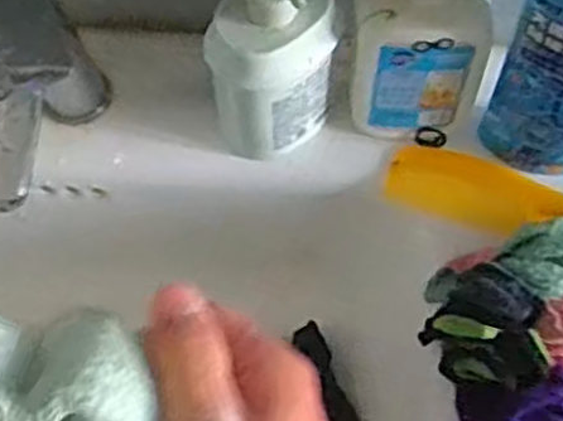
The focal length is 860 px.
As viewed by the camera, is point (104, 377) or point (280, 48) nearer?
point (104, 377)

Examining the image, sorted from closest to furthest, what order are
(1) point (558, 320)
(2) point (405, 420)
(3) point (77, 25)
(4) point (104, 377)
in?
(4) point (104, 377)
(1) point (558, 320)
(2) point (405, 420)
(3) point (77, 25)

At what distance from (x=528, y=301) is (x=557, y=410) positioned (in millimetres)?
64

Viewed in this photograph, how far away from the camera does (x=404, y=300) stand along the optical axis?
588mm

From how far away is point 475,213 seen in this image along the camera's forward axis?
60.1 cm

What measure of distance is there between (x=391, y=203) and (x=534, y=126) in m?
0.106

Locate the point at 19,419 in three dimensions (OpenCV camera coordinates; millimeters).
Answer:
(-82, 66, 274)

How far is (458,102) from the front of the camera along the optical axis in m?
0.577

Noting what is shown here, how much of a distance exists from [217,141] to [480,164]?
0.610 ft

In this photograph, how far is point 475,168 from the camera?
0.598 m

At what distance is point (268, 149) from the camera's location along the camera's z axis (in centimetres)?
59.8

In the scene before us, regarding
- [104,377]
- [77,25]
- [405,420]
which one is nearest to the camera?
[104,377]

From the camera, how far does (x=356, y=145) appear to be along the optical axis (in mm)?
612

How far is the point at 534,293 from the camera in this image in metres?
0.508

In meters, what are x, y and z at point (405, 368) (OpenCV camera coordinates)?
(0.083, 0.105, 0.576)

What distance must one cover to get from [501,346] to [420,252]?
0.324 ft

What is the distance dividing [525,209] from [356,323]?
0.143 m

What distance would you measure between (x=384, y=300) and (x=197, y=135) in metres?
0.178

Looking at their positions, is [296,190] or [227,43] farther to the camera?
[296,190]

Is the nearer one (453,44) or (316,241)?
(453,44)

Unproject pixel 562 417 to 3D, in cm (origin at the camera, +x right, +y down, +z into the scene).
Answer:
(15.9, 11.7, 49.0)

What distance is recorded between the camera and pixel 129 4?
0.619m

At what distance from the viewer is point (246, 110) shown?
546mm
